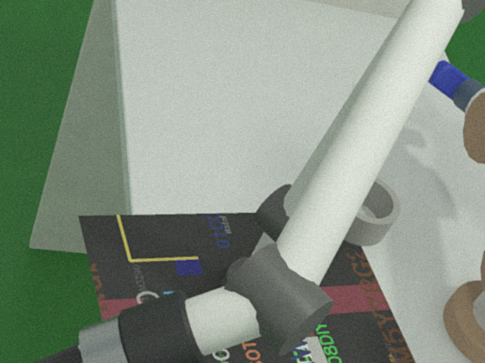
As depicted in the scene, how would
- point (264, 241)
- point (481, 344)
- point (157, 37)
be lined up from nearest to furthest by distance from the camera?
point (264, 241) < point (481, 344) < point (157, 37)

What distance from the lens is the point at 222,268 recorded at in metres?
1.146

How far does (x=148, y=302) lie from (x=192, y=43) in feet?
2.610

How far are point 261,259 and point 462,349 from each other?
0.563m

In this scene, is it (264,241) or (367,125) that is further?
(264,241)

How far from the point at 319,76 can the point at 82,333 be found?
0.877 m

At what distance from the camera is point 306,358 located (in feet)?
3.586

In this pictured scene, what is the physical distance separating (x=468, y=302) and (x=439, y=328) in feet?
0.170

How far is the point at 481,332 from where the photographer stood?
1.171m

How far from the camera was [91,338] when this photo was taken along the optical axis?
70.7 centimetres

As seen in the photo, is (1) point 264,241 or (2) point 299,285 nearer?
(2) point 299,285

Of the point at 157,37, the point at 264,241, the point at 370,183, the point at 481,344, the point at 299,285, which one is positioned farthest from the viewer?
the point at 157,37

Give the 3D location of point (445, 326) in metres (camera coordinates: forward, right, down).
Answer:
(1.198, 0.269, 0.192)

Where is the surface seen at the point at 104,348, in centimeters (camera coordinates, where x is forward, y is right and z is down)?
(70.0, -10.7, 12.9)

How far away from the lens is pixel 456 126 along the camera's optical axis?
1534 mm

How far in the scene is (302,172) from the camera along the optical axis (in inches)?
38.73

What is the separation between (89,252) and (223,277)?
0.558 feet

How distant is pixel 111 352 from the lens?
27.50 inches

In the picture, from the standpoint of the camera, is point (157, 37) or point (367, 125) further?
point (157, 37)

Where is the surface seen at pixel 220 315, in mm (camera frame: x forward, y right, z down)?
(702, -17, 104)

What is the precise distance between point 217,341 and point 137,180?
0.526 metres

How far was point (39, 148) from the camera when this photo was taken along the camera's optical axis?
89.64 inches

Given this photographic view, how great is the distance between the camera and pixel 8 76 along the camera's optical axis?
7.933ft
